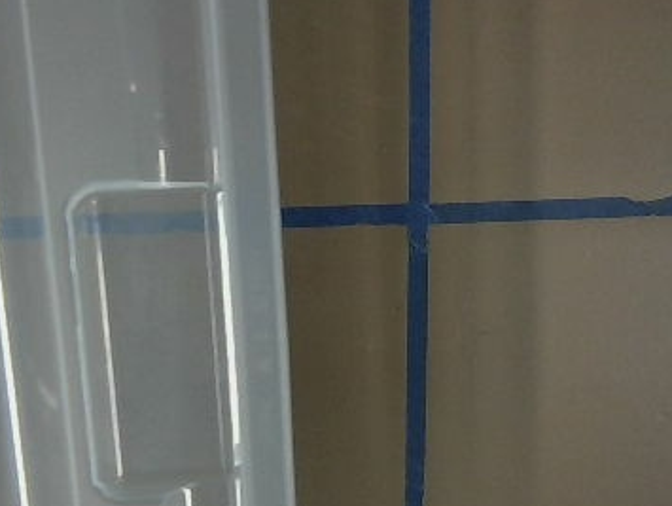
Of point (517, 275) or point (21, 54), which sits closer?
point (21, 54)

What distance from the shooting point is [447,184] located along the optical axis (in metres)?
0.42

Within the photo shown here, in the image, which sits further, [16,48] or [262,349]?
[16,48]

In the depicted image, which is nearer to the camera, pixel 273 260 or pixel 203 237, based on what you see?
pixel 273 260

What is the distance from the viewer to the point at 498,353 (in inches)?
17.48

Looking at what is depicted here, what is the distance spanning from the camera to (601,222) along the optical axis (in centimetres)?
43.8

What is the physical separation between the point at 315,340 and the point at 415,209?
0.262ft

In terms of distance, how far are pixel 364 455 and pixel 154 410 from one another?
0.354 feet

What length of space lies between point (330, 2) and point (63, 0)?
119mm

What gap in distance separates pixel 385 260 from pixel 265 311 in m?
0.20

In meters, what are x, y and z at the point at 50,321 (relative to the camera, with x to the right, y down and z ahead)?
(-0.135, 0.032, 0.410)

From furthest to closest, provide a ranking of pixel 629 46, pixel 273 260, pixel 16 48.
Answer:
pixel 629 46 → pixel 16 48 → pixel 273 260

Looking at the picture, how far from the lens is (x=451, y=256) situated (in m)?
0.43

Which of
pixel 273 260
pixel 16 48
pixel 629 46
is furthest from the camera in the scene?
pixel 629 46

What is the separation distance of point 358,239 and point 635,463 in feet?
0.62

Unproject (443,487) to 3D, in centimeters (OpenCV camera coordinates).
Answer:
(5.5, 12.0, 45.4)

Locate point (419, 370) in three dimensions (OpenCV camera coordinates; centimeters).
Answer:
(4.1, 5.8, 44.0)

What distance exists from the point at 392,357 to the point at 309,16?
0.550 ft

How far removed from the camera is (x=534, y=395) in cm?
45.1

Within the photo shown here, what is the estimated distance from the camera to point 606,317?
448mm

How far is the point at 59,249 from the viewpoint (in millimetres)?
404

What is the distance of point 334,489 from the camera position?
1.465 feet

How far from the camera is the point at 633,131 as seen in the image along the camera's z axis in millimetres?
431
